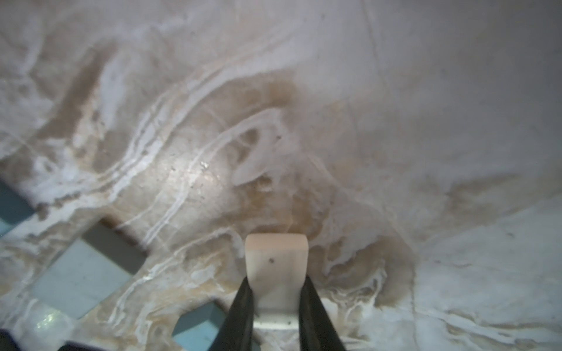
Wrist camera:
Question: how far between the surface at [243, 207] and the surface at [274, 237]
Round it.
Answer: About 2 centimeters

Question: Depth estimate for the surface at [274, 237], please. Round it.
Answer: About 8 centimeters

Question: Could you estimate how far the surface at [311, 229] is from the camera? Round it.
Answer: About 8 centimeters

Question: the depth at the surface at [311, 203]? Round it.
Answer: About 8 centimeters

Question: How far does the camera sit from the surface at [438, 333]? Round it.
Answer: About 11 centimeters

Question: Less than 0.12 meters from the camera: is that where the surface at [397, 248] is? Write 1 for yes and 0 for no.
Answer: 1

